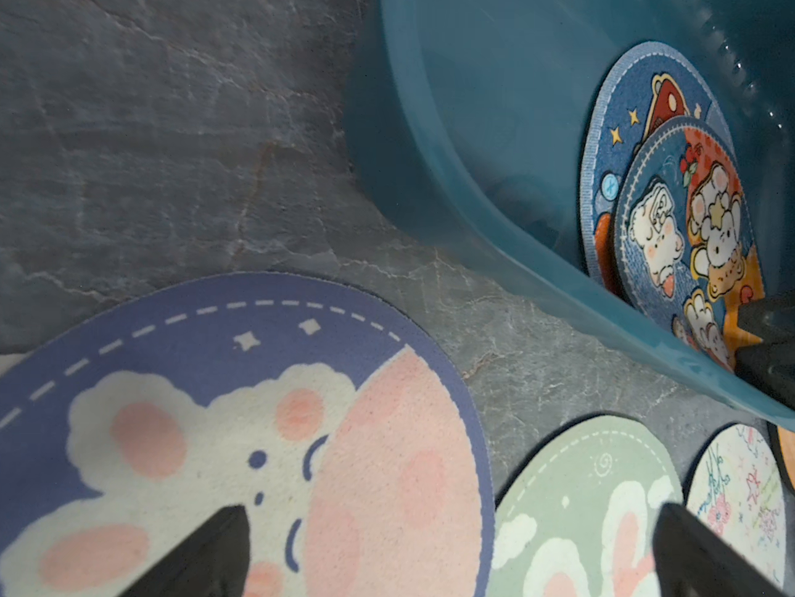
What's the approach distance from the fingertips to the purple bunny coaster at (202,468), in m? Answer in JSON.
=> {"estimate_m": 0.025}
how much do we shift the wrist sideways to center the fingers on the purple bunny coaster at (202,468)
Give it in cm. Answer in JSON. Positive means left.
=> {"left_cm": 6.9}
